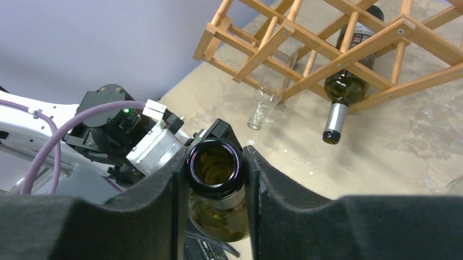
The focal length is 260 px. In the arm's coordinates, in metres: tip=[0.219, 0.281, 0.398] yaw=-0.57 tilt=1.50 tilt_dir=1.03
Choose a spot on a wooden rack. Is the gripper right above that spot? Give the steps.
Wooden rack: at (407, 31)
Spot straight below the gripper: (316, 245)
Offset right in the picture ≈ 0.180 m
Offset up in the picture ≈ 0.191 m
Picture right, in the arm's axes = (cos(yaw), sin(yaw)) = (cos(-0.57), sin(-0.57)) = (0.842, -0.540)
Picture up, in the arm's axes = (-sin(yaw), cos(yaw)) = (0.540, 0.842)
Move = offset right × picture right + offset up × picture up = 0.180 × (0.842, -0.540) + 0.191 × (0.540, 0.842) = (0.255, 0.064) m
Goal = tip + move = (0.219, 0.281) + (0.255, 0.064) = (0.474, 0.345) m
Distance to move = √(0.255² + 0.064²) = 0.263 m
Lined up (within 0.02 m)? 0.263 ≥ 0.02, so no
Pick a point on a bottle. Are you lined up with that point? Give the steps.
Bottle: at (345, 85)
Spot straight below the gripper: (316, 245)
Offset right in the picture ≈ 0.113 m
Offset up in the picture ≈ 0.237 m
Picture right, in the arm's axes = (cos(yaw), sin(yaw)) = (cos(-0.57), sin(-0.57)) = (0.842, -0.540)
Picture up, in the arm's axes = (-sin(yaw), cos(yaw)) = (0.540, 0.842)
Move = offset right × picture right + offset up × picture up = 0.113 × (0.842, -0.540) + 0.237 × (0.540, 0.842) = (0.223, 0.139) m
Goal = tip + move = (0.219, 0.281) + (0.223, 0.139) = (0.442, 0.420) m
Distance to move = √(0.223² + 0.139²) = 0.263 m
Lined up (within 0.02 m)? 0.263 ≥ 0.02, so no
